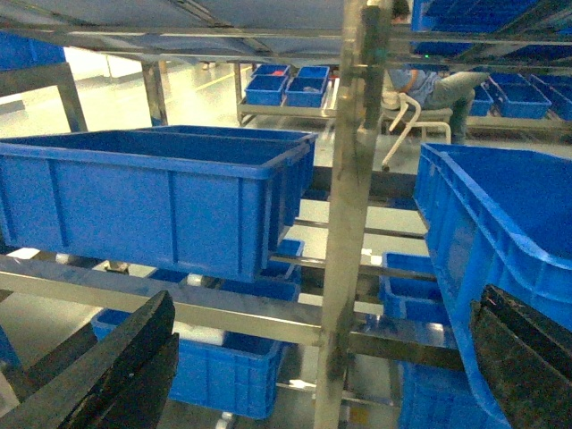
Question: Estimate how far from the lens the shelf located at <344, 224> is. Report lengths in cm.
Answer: 37.5 centimetres.

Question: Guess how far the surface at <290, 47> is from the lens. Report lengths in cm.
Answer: 72.1 centimetres.

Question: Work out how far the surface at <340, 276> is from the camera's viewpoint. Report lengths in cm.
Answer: 40.7 centimetres.

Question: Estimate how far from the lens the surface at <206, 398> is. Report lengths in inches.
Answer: 30.7 inches.

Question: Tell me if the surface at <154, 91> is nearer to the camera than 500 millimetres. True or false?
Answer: False.

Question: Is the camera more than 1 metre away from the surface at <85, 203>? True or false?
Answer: False.

